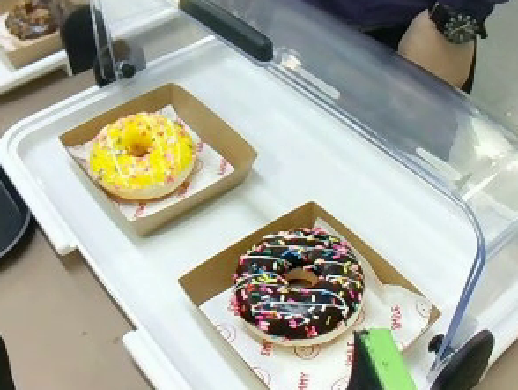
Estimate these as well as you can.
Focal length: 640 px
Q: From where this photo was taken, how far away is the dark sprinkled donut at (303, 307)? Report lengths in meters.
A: 0.416 m from the camera.
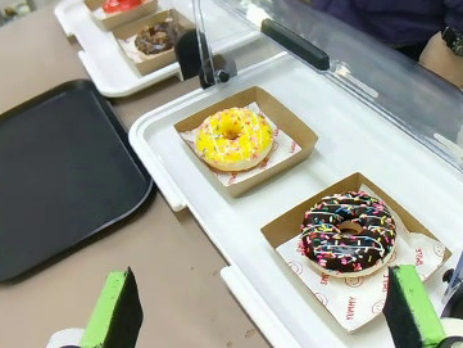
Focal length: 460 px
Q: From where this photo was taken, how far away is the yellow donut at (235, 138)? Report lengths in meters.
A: 0.559 m from the camera.
